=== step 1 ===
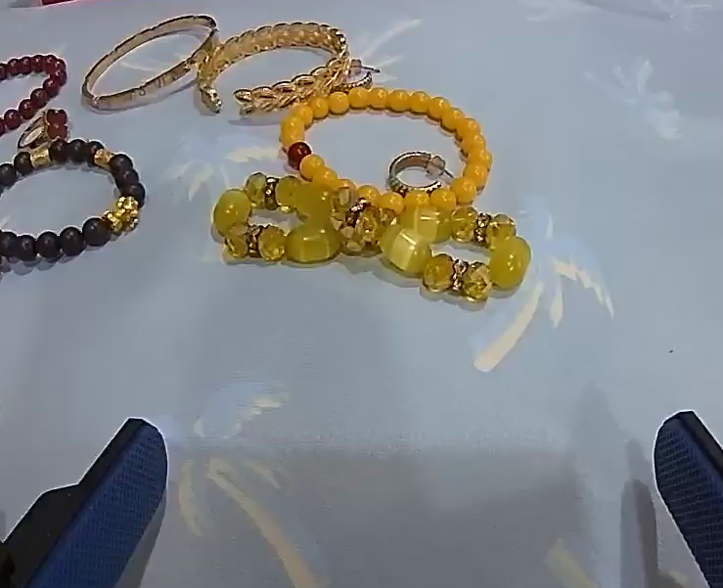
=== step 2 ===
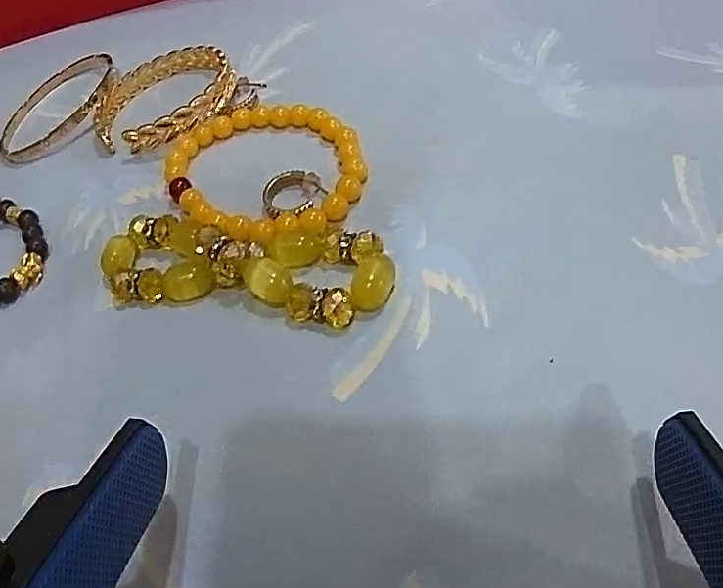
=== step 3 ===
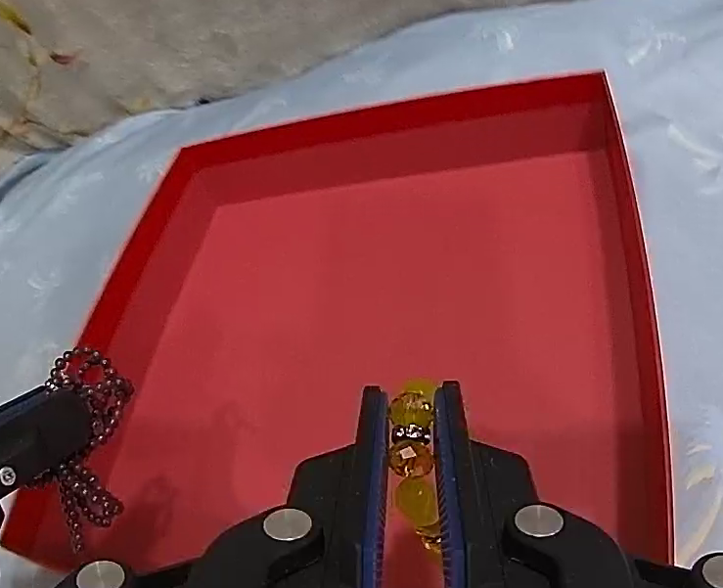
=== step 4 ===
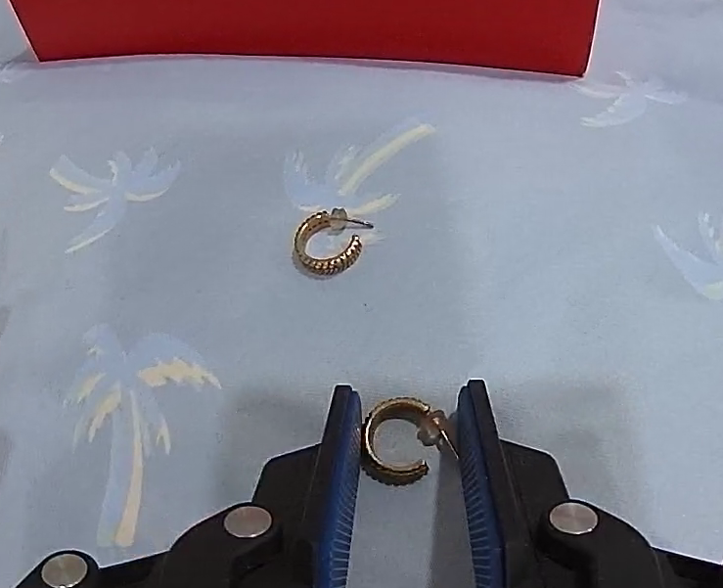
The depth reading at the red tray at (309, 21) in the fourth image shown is 19.5 cm.
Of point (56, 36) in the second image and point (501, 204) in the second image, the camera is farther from point (56, 36) in the second image.
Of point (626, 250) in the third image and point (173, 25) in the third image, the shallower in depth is point (626, 250) in the third image.
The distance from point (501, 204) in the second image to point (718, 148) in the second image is 7.9 cm.
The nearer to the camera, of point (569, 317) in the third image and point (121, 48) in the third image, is point (569, 317) in the third image.
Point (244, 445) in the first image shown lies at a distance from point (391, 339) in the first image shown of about 4.3 cm.
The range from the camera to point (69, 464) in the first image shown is 12.7 cm.
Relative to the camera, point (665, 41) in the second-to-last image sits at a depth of 28.8 cm.
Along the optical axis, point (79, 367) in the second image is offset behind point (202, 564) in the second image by 3.5 cm.
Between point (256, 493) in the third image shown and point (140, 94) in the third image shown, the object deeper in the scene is point (140, 94) in the third image shown.
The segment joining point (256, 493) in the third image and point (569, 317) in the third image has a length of 14.5 cm.
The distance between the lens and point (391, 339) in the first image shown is 14.5 cm.
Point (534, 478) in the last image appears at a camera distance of 8.9 cm.
